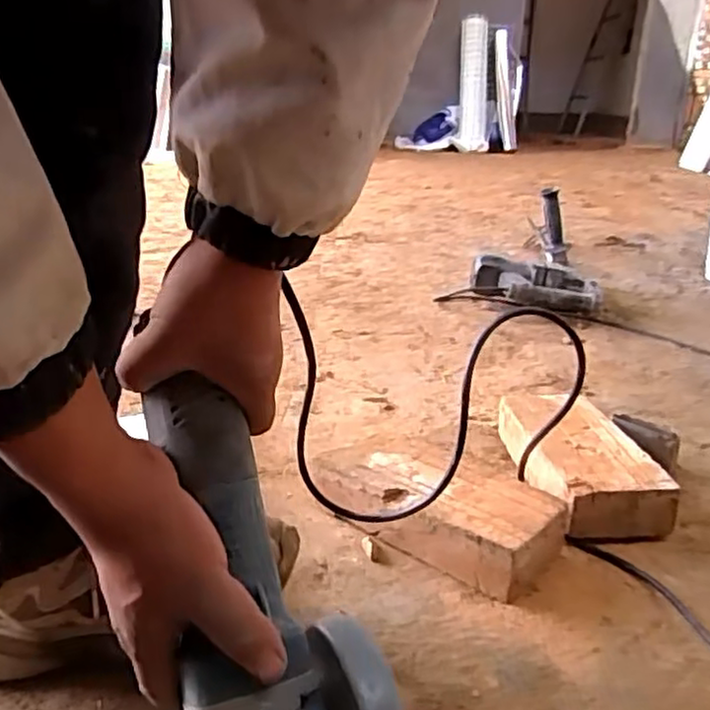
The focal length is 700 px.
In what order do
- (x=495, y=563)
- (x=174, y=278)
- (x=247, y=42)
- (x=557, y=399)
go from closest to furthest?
(x=247, y=42), (x=174, y=278), (x=495, y=563), (x=557, y=399)

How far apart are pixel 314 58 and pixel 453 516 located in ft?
1.47

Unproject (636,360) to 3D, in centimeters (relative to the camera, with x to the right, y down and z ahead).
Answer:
(47.9, 0.9, 120.5)

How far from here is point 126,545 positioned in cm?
32.4

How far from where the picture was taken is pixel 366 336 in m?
1.28

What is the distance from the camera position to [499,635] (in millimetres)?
583

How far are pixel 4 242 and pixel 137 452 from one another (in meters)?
0.12

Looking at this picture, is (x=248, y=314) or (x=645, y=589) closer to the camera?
(x=248, y=314)

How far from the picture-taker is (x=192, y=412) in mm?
381

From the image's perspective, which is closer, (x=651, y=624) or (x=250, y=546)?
(x=250, y=546)

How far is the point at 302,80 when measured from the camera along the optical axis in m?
0.31

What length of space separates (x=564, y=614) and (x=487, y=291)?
0.95 meters

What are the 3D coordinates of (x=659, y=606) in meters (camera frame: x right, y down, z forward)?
(0.273, 0.227, 0.640)

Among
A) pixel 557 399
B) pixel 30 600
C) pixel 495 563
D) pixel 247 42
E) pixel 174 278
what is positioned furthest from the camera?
pixel 557 399

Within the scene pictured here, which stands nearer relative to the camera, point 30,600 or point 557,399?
point 30,600

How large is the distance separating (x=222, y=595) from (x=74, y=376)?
12.7 centimetres

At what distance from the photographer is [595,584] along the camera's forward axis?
66.2 cm

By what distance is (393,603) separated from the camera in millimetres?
608

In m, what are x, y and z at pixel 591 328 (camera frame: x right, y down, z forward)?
(0.447, -0.050, 1.337)

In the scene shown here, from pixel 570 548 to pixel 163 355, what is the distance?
1.665 feet

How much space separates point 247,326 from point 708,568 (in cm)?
56.7

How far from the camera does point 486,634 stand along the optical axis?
583 mm

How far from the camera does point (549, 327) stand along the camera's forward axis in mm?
1349
